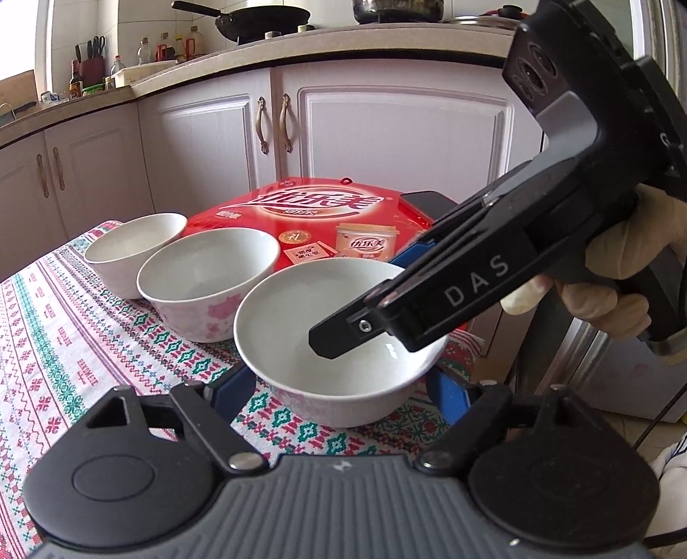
Operator: How far back from the lens is the red gift box seen at (328,217), in meters? Roughly is fine. Answer in a sentence.
Robot: The red gift box seen at (328,217) sits 0.45 metres from the camera.
Operator: Now find how far the spot at (599,161) is from the red gift box seen at (328,217). Measure in meters. Roughly is fine. Answer in a sentence.
Robot: The spot at (599,161) lies at a distance from the red gift box seen at (328,217) of about 0.39 metres.
Operator: So is the spot at (453,119) further from the camera than 1 metre, would you say?
Robot: No.
Operator: what is distance between the spot at (453,119) and the spot at (538,83)
Measure in meters. Roughly is fine. Answer in a sentence.
Robot: A straight line from the spot at (453,119) to the spot at (538,83) would be 0.50 metres long.
Operator: Checking: how far is the spot at (234,199) from my camera right now, in meters? Roughly is fine. Tell me briefly.
Robot: The depth of the spot at (234,199) is 0.53 metres.
